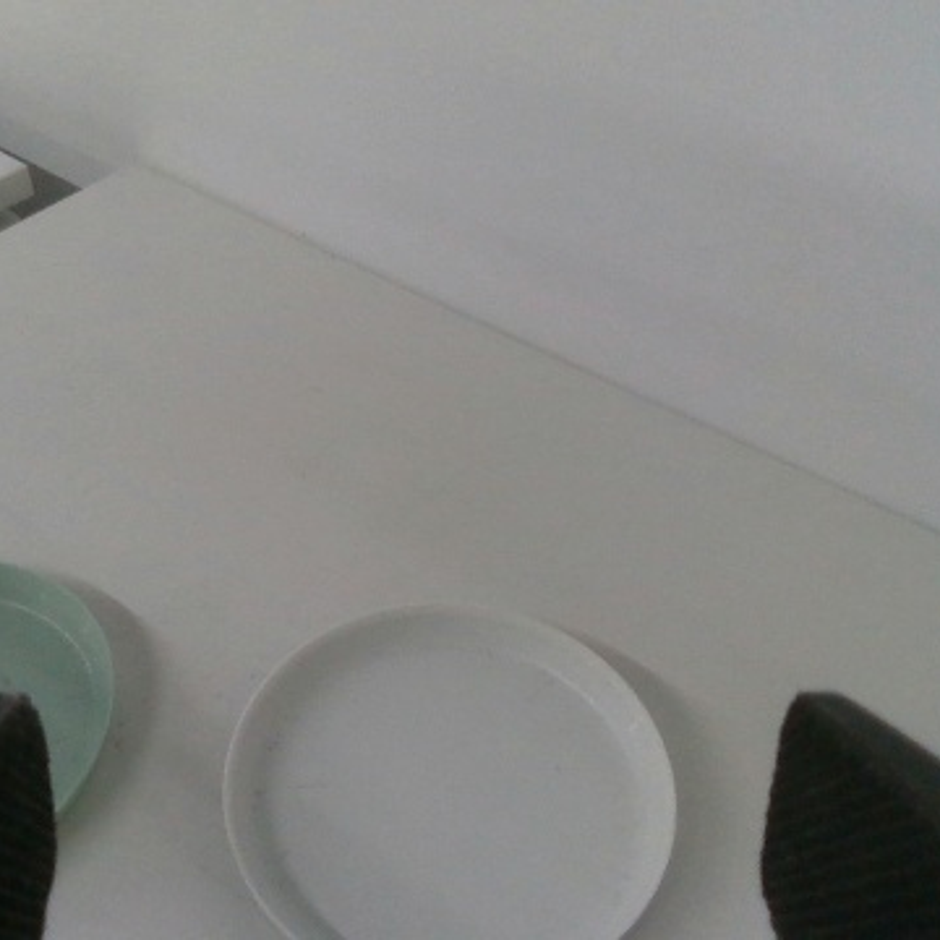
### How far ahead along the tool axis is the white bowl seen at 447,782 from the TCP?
34.1 cm

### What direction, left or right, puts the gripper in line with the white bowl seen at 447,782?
right

